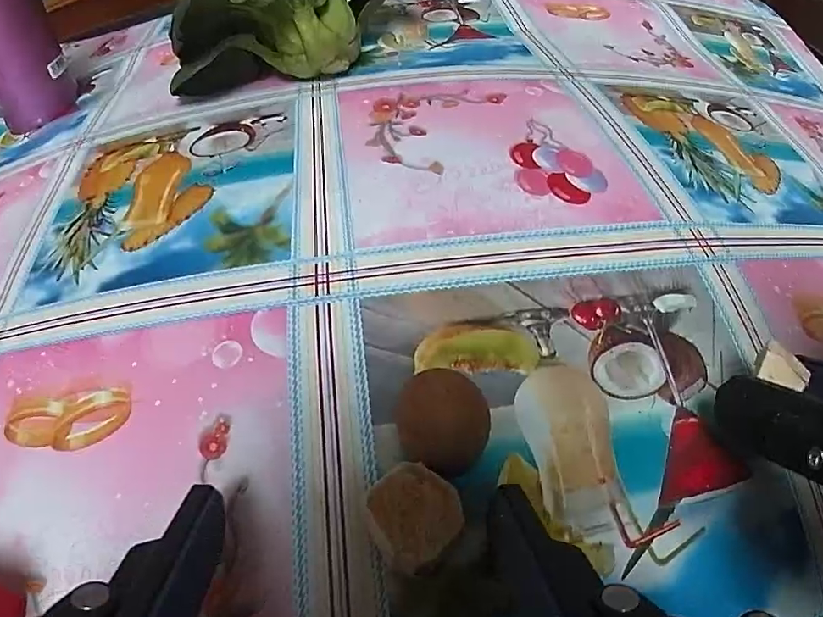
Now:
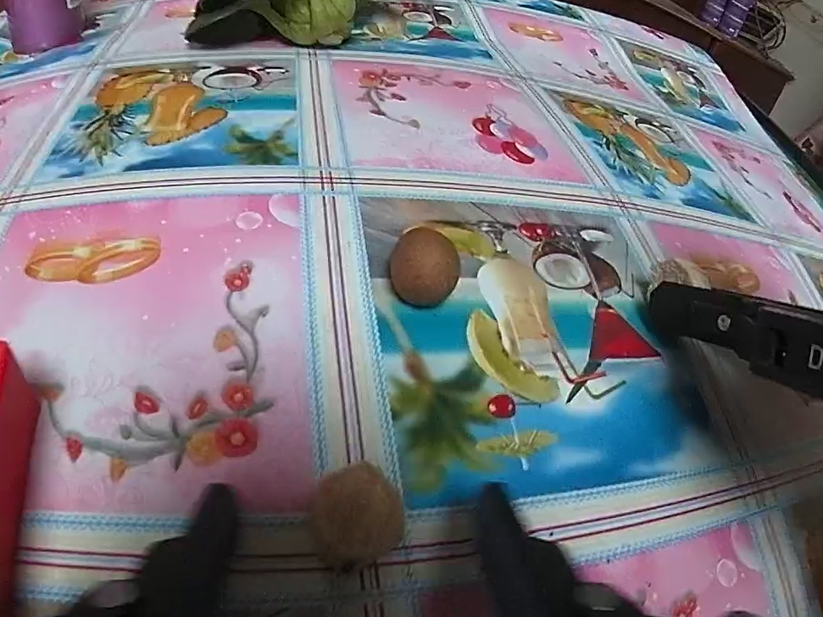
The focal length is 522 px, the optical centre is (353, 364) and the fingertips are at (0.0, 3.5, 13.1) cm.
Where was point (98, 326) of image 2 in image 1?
[74, 505]
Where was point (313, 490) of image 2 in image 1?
out of view
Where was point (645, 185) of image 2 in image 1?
[730, 203]
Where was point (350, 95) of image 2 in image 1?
[359, 139]
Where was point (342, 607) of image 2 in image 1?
out of view
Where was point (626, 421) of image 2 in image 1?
[698, 587]
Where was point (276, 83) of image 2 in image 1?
[272, 137]
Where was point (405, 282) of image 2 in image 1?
[409, 442]
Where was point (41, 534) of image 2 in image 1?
out of view
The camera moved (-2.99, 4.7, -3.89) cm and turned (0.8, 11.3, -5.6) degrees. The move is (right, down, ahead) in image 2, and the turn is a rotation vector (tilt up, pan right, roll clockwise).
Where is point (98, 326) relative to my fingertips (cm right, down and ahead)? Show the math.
Same point in image 1: (74, 505)
Lens distortion: too large to triangulate
Depth by eye ≈ 15.4 cm
Right of the camera ≈ -8.2 cm
Down from the camera ≈ -1.2 cm
Offset = (right, down, depth) - fingertips = (-8.2, -1.2, 15.4) - (0.0, 3.5, 13.1) = (-8.2, -4.7, 2.3) cm
Between the fingers? no
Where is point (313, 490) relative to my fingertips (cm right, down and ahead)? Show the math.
Same point in image 1: out of view, so can't triangulate
Depth by eye ≈ 13.2 cm
Right of the camera = (x - centre x) × depth / focal length = (313 - 353) × 13.2 / 522 = -1.0 cm
Down from the camera = (y - centre y) × depth / focal length = (490 - 364) × 13.2 / 522 = 3.2 cm
Offset = (right, down, depth) - fingertips = (-1.0, 3.2, 13.2) - (0.0, 3.5, 13.1) = (-1.0, -0.3, 0.1) cm
Between the fingers? yes
